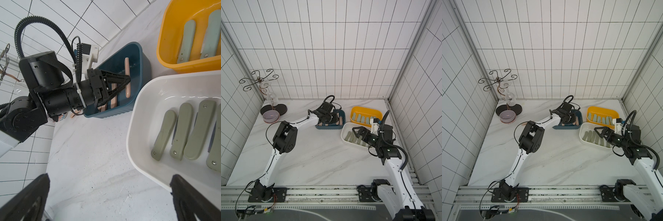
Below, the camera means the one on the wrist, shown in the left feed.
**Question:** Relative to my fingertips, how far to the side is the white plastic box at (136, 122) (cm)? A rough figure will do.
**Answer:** It comes to 6 cm to the right.

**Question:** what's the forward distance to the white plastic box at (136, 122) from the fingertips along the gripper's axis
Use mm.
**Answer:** 160 mm in the pointing direction.

